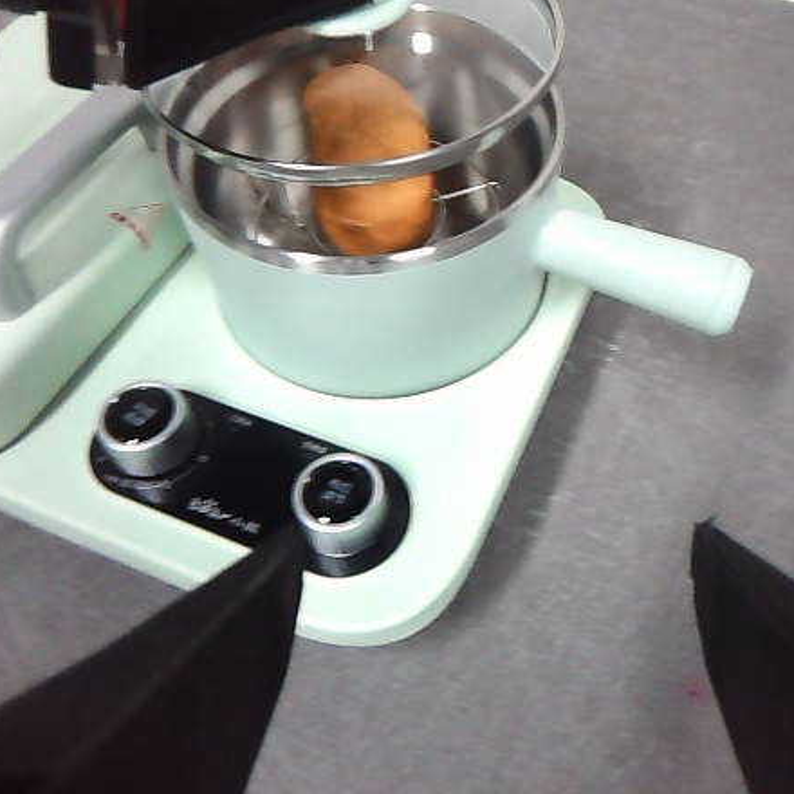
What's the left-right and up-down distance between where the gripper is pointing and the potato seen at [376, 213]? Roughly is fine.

46 millimetres to the left, then 11 millimetres up

